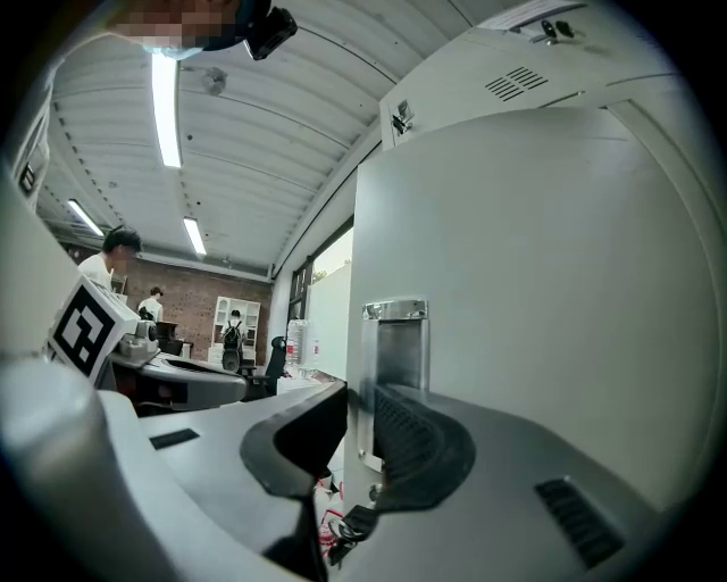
Input: Depth reading at the surface at (x=318, y=313)? Answer in a sentence.
Output: The camera is separated from the surface at (x=318, y=313) by 231 centimetres.
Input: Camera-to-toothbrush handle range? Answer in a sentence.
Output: I can't see the toothbrush handle here.
Input: Can you see whether the recessed metal handle or the surface at (x=319, y=298) is farther from the camera? Answer in a sentence.
Output: In this photo, of the recessed metal handle and the surface at (x=319, y=298), the more distant one is the surface at (x=319, y=298).
Input: distance camera the surface at (x=376, y=412)
Answer in a sentence.
Output: The distance from the camera to the surface at (x=376, y=412) comes out to 10 centimetres.
